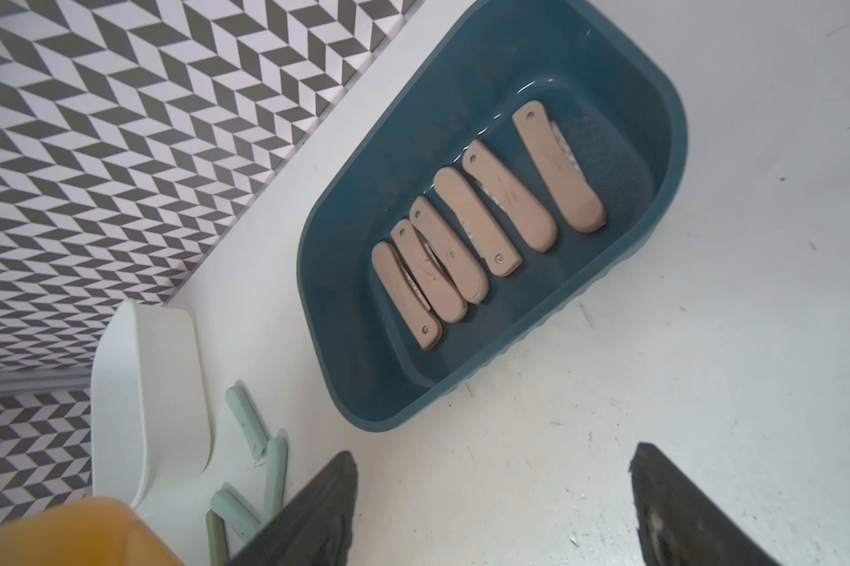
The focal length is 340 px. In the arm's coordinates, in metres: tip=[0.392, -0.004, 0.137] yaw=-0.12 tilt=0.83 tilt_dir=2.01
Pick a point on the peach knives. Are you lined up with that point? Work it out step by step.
Peach knives: pixel (476, 219)
Spot straight below the gripper: (576, 404)
Offset right in the image ≈ -0.060 m
Offset up in the image ≈ 0.116 m
Image right, in the arm's axes = (cos(yaw), sin(yaw)) = (cos(-0.12), sin(-0.12)) = (0.993, -0.120)
Image up, in the arm's axes = (-sin(yaw), cos(yaw)) = (0.120, 0.993)
Move = offset right · image right + offset up · image up = -0.060 · (0.993, -0.120) + 0.116 · (0.120, 0.993) = (-0.046, 0.122) m
Goal = tip + move = (0.392, -0.004) + (-0.046, 0.122) = (0.346, 0.118) m
Length of the move = √((-0.046)² + 0.122²) = 0.130 m
Lined up (within 0.02 m)? 0.130 ≥ 0.02, so no
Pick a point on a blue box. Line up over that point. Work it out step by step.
Blue box: pixel (487, 64)
Spot straight below the gripper: (576, 404)
Offset right in the image ≈ -0.038 m
Offset up in the image ≈ 0.209 m
Image right, in the arm's axes = (cos(yaw), sin(yaw)) = (cos(-0.12), sin(-0.12)) = (0.993, -0.120)
Image up, in the arm's axes = (-sin(yaw), cos(yaw)) = (0.120, 0.993)
Move = offset right · image right + offset up · image up = -0.038 · (0.993, -0.120) + 0.209 · (0.120, 0.993) = (-0.013, 0.212) m
Goal = tip + move = (0.392, -0.004) + (-0.013, 0.212) = (0.379, 0.208) m
Length of the move = √((-0.013)² + 0.212²) = 0.212 m
Lined up before the move (within 0.02 m)? 0.212 ≥ 0.02, so no
